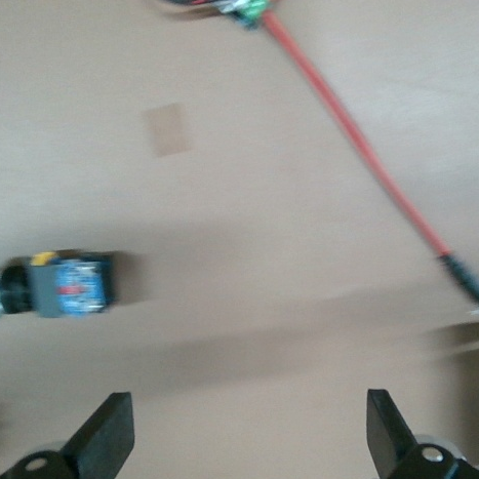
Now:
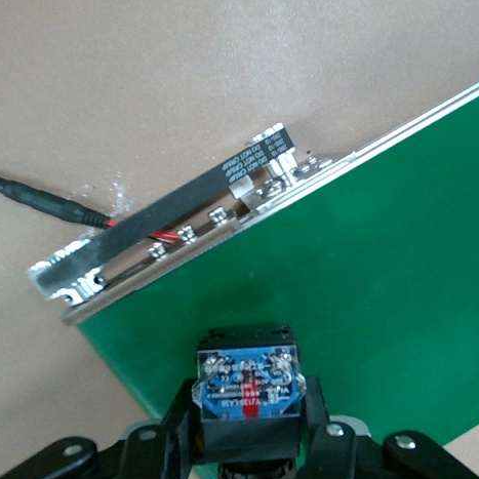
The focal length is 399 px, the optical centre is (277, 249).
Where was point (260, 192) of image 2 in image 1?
out of view
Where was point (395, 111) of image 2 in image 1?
out of view
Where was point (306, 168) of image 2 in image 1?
out of view
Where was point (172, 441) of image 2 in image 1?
on the gripper
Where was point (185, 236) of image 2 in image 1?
out of view
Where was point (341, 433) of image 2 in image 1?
on the gripper
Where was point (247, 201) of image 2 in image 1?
out of view
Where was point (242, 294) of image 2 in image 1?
out of view
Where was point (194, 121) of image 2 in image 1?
out of view
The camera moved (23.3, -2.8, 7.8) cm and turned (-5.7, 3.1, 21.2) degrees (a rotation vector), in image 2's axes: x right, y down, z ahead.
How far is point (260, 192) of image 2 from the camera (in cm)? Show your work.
Same point in image 1: out of view, so can't triangulate
Depth ≈ 17.7 cm
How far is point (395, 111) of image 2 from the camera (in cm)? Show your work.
Same point in image 1: out of view, so can't triangulate
Depth ≈ 22.9 cm
